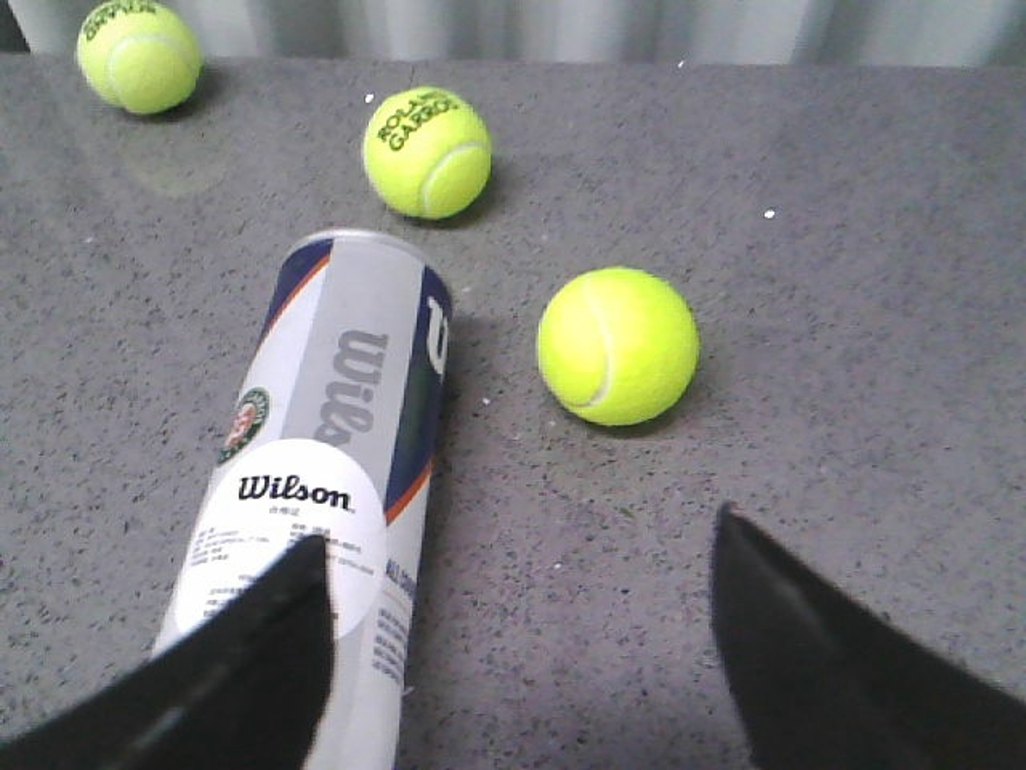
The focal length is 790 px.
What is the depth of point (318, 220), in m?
0.44
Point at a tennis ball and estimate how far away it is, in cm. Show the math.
Pixel: (618, 336)
Endpoints: (537, 345), (698, 345)
Apparent span = 698 - 537 = 161 px
True span: about 6.6 cm
Distance from the camera = focal length * true span / apparent span = 790 * 6.6 / 161 = 32.4 cm
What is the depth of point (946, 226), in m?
0.44
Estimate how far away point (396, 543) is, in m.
0.25
